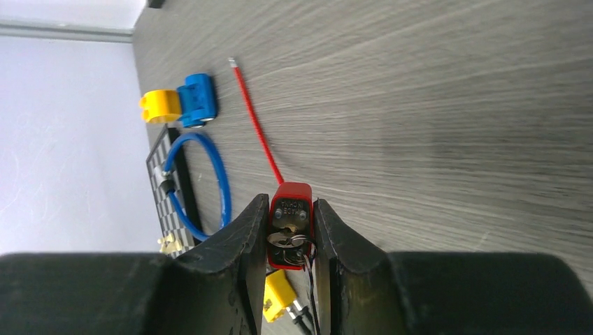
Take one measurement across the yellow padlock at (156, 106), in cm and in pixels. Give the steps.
Actual size: about 4.6 cm
Endpoints: (143, 109), (179, 102)
Size in the image = sqrt((179 - 143)^2 + (109 - 102)^2) = 37 px
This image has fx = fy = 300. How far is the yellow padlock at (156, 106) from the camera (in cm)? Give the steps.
Distance = focal length * actual size / size in the image = 300 * 4.6 / 37 = 37.3 cm
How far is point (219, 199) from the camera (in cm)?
44.8
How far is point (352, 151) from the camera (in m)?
0.210
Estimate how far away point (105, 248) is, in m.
0.868
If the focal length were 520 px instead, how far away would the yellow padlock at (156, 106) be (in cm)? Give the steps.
Distance = focal length * actual size / size in the image = 520 * 4.6 / 37 = 64.6 cm
